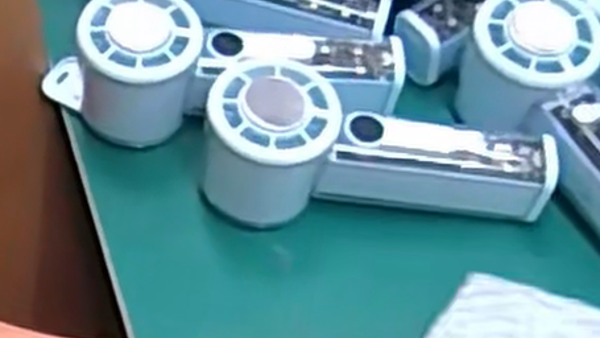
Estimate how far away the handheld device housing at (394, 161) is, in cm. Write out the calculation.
Edges: (205, 142), (553, 142)
True size ≈ 15.7 cm
Apparent size = 553 - 205 = 348 px
Focal length ≈ 1060 px
Distance from the camera = focal length * true size / apparent size = 1060 * 15.7 / 348 = 47.8 cm
